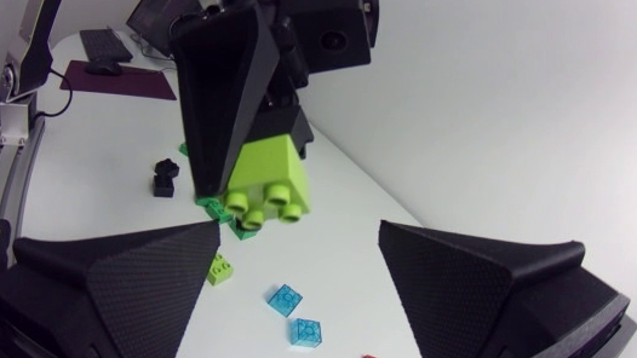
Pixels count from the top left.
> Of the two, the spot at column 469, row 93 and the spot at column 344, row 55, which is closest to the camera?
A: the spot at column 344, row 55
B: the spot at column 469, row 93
A
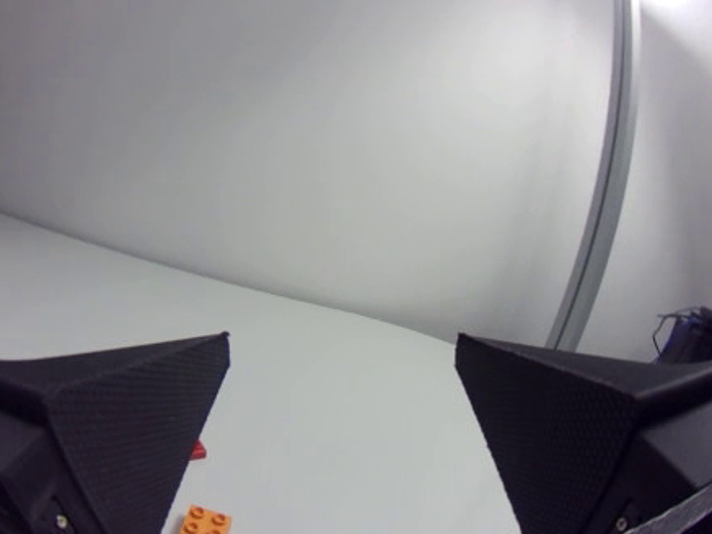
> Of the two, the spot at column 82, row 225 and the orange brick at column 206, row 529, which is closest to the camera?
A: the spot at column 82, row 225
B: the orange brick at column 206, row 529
B
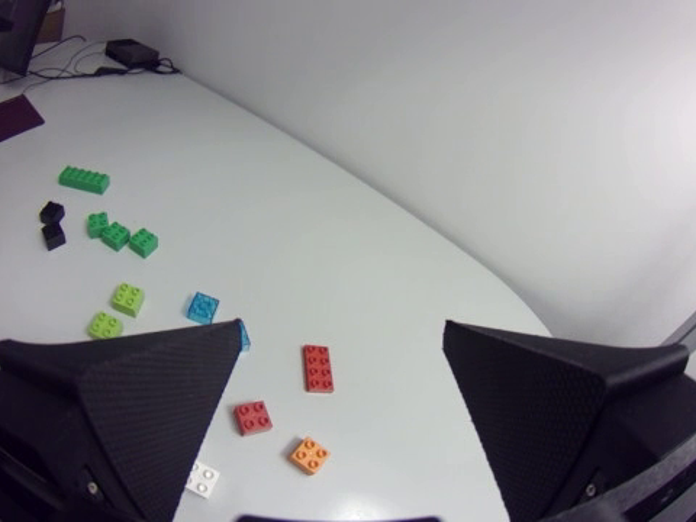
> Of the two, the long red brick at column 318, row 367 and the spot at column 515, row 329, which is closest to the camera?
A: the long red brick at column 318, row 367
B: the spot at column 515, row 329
A
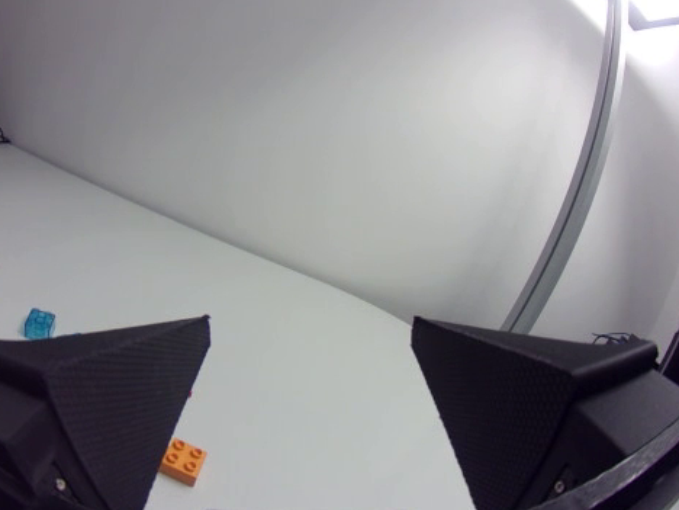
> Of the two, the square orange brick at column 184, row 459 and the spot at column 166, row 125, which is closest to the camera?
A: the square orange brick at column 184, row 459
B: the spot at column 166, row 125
A
